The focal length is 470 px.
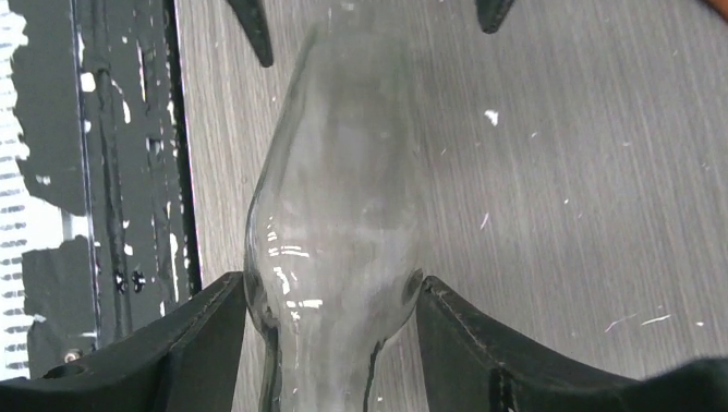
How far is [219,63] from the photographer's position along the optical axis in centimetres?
30.3

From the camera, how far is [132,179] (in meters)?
0.291

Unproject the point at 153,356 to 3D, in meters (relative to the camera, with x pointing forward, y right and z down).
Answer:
(0.079, -0.037, 0.026)

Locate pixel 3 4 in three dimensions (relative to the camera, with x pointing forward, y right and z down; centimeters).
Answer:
(30.5, -24.0, -13.4)

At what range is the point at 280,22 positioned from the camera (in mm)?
307

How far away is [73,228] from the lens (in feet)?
0.933

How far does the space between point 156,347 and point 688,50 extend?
1.139ft

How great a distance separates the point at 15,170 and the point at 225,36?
15.9cm

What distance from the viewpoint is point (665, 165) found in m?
0.295

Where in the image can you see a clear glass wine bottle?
(340, 168)

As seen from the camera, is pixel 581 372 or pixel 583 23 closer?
pixel 581 372

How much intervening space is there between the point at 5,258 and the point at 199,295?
0.244 meters

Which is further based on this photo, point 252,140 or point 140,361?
point 252,140

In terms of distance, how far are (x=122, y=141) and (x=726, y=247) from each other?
375mm

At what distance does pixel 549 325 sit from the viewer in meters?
0.281

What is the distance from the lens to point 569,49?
0.305m

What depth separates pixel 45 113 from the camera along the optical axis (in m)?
0.294

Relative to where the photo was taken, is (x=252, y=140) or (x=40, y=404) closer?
(x=40, y=404)
